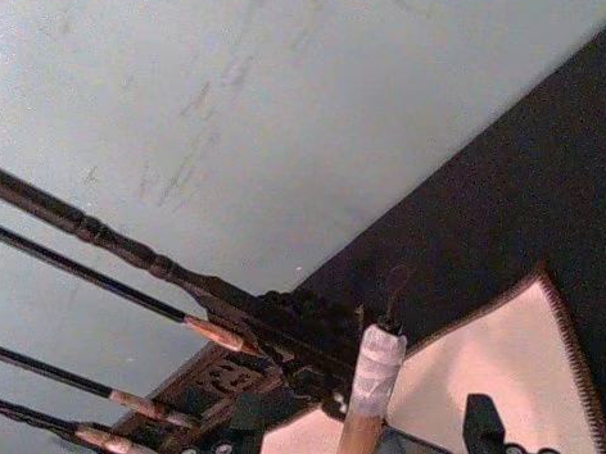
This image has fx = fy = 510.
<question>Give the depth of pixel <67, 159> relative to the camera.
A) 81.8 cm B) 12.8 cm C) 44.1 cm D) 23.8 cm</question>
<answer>C)</answer>
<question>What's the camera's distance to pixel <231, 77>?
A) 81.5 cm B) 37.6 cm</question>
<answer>B)</answer>
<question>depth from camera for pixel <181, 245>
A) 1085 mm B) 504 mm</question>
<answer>B)</answer>
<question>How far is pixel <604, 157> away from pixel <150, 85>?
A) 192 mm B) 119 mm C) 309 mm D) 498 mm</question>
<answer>C)</answer>
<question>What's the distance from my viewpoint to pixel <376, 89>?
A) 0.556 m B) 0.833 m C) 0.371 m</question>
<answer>C)</answer>
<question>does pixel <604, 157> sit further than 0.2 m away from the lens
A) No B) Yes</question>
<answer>B)</answer>
